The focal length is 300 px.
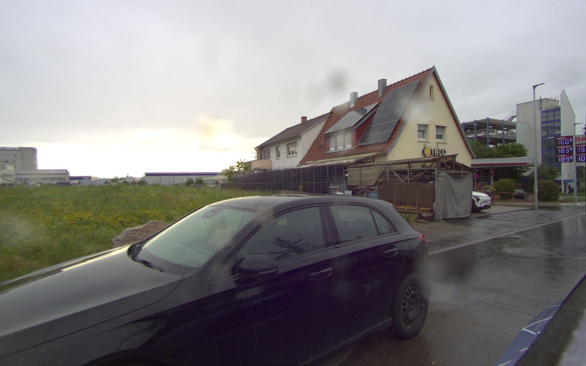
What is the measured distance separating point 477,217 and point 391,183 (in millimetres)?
3817

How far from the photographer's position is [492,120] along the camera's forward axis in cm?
6409

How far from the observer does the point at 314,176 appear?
21.0 meters

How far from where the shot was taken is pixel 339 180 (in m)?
18.2

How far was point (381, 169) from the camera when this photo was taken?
15240 mm

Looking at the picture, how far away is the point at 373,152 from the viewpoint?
62.7 ft

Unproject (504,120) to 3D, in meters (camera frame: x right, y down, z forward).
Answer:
(45.28, -11.99, 63.72)

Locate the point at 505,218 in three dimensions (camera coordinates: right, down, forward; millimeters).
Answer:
(9462, 1639, 13227)

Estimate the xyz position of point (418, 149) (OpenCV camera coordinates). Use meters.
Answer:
(8.69, -1.92, 20.36)

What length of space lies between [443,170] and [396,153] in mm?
7359

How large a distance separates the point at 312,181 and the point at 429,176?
30.7ft

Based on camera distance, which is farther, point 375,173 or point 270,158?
point 270,158

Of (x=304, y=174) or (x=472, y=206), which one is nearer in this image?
(x=472, y=206)

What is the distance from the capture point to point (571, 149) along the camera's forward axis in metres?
36.3

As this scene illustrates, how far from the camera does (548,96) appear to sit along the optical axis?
65.0 meters

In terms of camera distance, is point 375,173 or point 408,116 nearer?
point 375,173

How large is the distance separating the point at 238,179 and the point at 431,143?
77.3 ft

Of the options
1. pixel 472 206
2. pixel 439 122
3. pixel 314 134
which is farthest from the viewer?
pixel 314 134

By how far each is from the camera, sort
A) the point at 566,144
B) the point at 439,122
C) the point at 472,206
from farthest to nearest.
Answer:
the point at 566,144
the point at 439,122
the point at 472,206

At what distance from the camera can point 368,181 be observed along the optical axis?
52.8 feet

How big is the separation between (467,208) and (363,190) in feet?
16.7

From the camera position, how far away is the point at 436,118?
69.4ft

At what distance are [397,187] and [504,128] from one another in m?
64.5
